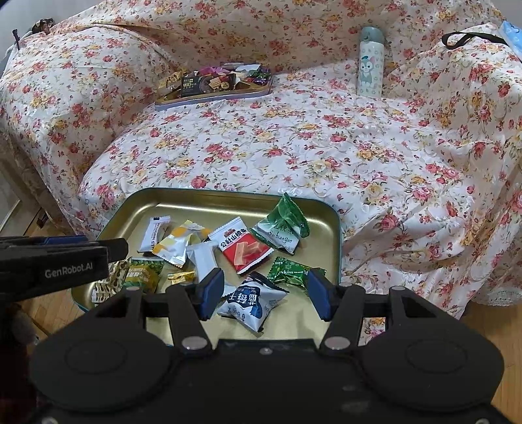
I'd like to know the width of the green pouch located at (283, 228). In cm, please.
approx. 5.5 centimeters
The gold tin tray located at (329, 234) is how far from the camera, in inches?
approx. 11.6 inches
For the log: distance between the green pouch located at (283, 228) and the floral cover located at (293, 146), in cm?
approx. 16.7 centimeters
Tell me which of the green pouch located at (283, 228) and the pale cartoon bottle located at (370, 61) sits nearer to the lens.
the green pouch
